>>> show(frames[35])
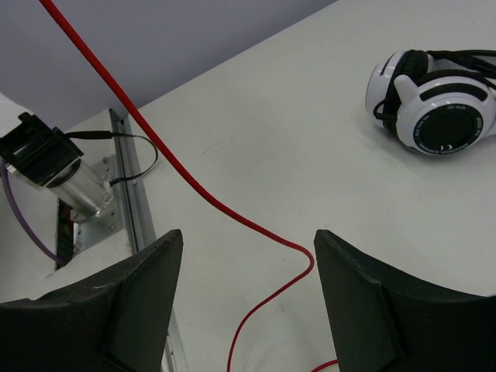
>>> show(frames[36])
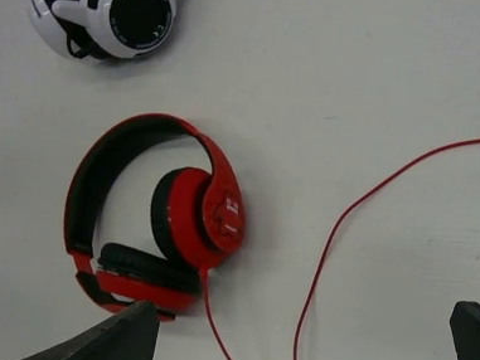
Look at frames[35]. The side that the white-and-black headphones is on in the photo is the right.
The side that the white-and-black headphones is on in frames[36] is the left.
